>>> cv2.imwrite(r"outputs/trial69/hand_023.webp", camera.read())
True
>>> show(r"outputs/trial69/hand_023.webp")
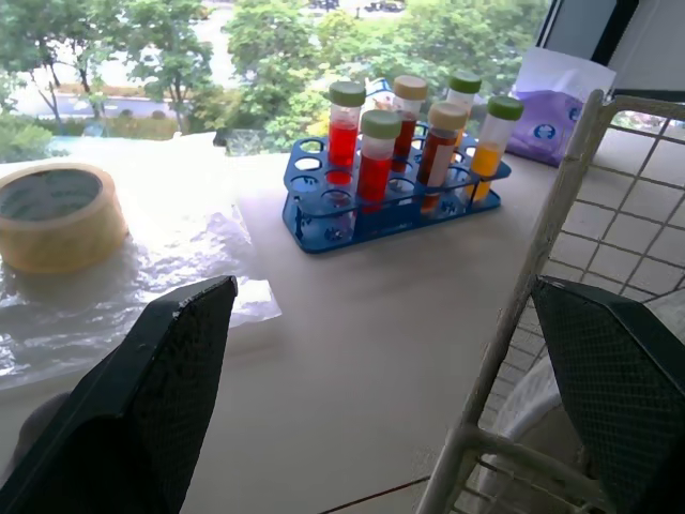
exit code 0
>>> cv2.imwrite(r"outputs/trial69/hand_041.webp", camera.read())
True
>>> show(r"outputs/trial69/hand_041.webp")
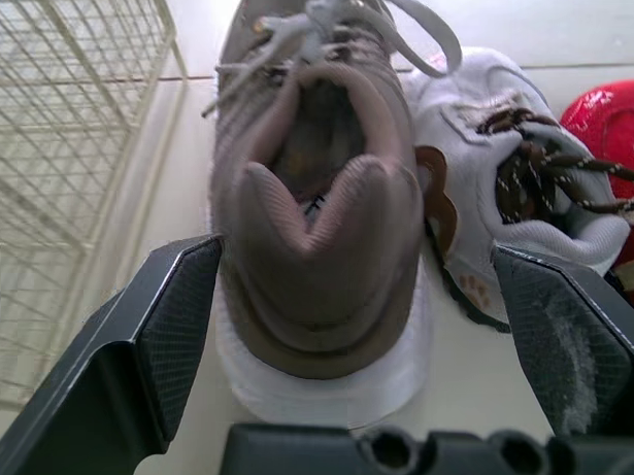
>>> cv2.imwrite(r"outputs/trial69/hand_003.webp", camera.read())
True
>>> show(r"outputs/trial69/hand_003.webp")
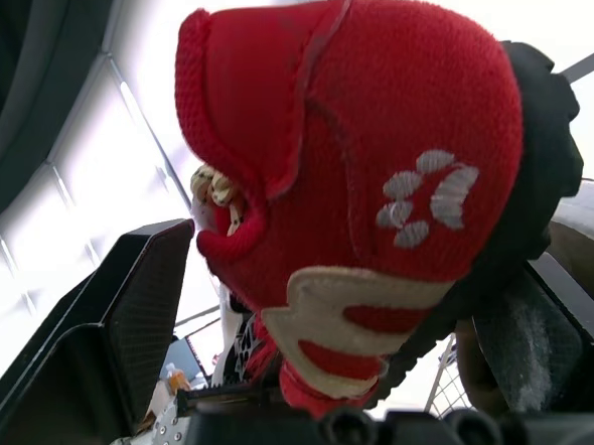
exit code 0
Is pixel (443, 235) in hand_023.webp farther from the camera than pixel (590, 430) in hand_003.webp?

Yes

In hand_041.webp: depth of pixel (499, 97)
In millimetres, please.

172 mm

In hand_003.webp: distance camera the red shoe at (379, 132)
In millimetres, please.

56 mm

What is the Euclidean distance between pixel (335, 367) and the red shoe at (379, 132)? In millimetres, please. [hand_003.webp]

53 mm

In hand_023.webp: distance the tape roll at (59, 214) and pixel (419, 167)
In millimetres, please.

334 mm

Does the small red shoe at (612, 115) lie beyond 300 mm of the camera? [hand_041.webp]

No

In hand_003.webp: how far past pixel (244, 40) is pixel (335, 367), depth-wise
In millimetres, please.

23 mm

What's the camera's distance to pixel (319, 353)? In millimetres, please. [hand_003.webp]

81 mm

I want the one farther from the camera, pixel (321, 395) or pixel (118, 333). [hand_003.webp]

Pixel (321, 395)

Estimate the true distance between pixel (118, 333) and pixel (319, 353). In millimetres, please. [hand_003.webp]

39 mm

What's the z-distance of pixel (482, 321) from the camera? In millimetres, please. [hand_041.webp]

163 mm

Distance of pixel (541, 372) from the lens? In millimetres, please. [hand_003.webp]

67 mm

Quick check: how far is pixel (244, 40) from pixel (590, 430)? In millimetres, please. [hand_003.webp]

71 mm

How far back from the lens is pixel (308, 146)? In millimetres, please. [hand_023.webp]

477 mm

